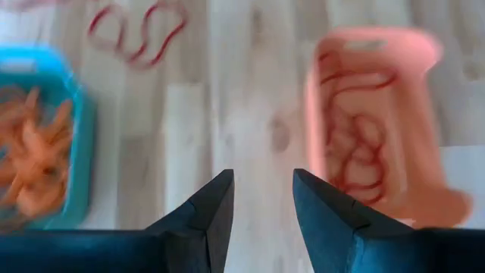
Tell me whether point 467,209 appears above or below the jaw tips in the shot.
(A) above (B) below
B
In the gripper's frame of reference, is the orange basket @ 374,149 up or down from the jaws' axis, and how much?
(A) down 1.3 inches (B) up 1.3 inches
A
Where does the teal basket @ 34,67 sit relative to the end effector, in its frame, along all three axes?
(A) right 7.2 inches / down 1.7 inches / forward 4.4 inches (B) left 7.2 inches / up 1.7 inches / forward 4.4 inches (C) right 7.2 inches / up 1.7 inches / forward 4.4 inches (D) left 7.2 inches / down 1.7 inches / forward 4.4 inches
B
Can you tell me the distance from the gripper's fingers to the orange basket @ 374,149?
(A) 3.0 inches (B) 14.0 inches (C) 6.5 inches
C
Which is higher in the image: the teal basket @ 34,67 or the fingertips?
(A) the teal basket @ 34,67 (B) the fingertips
A
